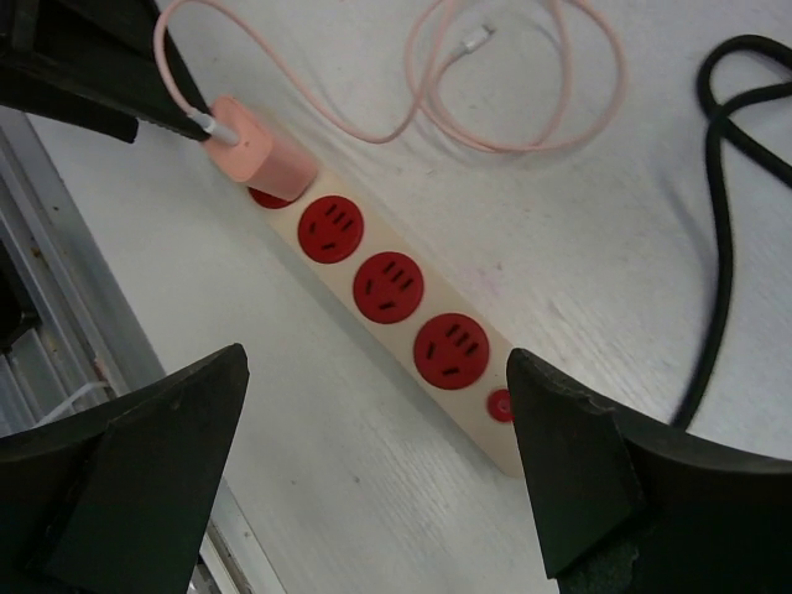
The gap between the jaw tips and the pink plug @ (x=265, y=161) is about 0.119 m.
Compared with the fingertips, the cream power strip @ (x=400, y=297) sits off to the side by 0.008 m to the right.
To be level with the cream power strip @ (x=400, y=297), the gripper must still advance 0.074 m.
